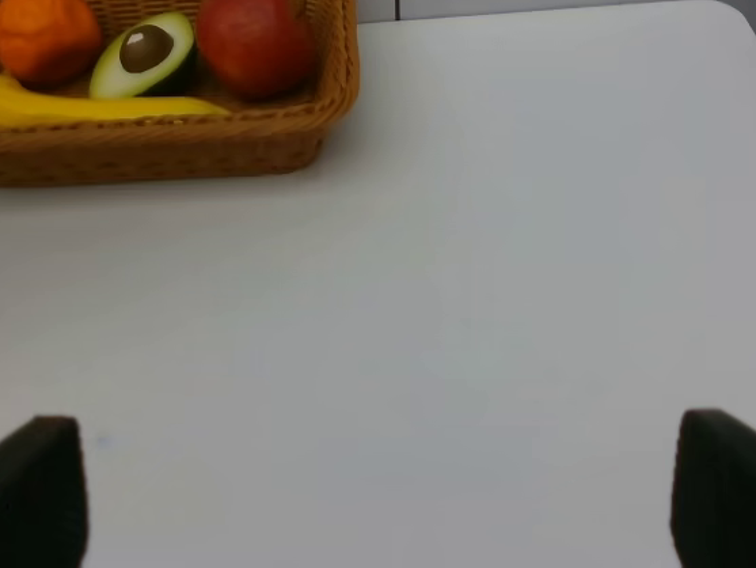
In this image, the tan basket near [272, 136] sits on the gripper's left.
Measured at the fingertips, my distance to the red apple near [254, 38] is 45.0 cm.
